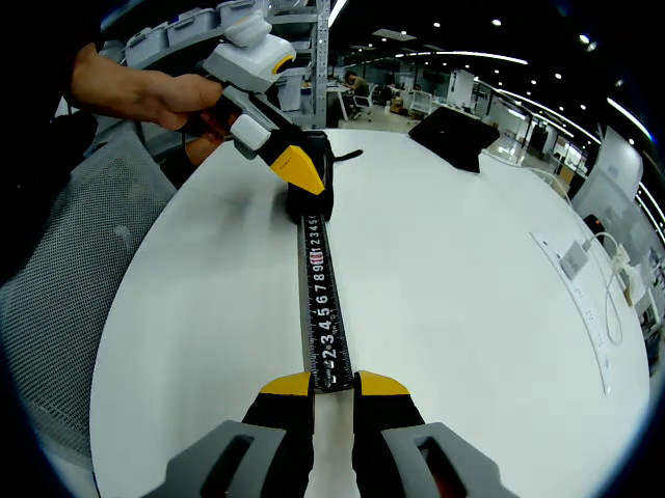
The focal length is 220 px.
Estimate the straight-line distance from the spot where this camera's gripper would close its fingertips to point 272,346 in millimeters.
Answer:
50

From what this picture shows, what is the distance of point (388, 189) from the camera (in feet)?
0.949

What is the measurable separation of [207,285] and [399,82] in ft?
21.023

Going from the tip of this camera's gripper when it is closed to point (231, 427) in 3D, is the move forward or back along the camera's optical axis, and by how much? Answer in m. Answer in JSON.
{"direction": "back", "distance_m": 0.074}

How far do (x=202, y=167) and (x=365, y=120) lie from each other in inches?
165.85

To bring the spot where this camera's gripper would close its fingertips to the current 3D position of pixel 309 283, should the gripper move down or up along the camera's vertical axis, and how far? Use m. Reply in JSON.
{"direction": "up", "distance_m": 0.048}

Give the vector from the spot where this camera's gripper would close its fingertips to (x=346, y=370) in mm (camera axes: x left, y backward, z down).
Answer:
(-2, 14, -4)

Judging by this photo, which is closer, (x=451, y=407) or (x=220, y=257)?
(x=451, y=407)

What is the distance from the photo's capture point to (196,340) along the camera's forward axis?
13.7cm

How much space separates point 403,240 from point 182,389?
0.784ft

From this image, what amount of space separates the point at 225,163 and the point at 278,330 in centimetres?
36.1

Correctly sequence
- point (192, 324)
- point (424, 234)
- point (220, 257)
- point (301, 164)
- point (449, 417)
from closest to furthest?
point (449, 417)
point (192, 324)
point (301, 164)
point (220, 257)
point (424, 234)

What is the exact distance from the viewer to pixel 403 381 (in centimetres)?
12.8

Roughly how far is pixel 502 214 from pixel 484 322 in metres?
0.238

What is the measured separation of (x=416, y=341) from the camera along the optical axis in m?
0.147

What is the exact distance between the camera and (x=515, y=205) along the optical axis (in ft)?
1.034

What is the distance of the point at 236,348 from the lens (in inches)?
5.40

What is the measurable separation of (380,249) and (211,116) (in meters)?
0.218

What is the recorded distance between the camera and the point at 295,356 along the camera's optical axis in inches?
5.42

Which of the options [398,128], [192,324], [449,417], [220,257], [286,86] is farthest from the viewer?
[398,128]

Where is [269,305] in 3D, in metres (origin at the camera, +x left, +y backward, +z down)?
(0.050, -0.163, 0.031)

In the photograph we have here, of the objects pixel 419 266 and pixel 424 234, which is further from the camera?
pixel 424 234

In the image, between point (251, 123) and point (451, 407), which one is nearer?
point (451, 407)

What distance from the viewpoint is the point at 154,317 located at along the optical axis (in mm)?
142

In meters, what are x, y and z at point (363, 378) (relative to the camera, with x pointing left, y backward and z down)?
(-0.014, -0.097, 0.055)

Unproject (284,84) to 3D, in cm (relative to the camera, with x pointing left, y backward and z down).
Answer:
(24.8, -78.3, -88.5)

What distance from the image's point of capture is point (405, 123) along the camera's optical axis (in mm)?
3663
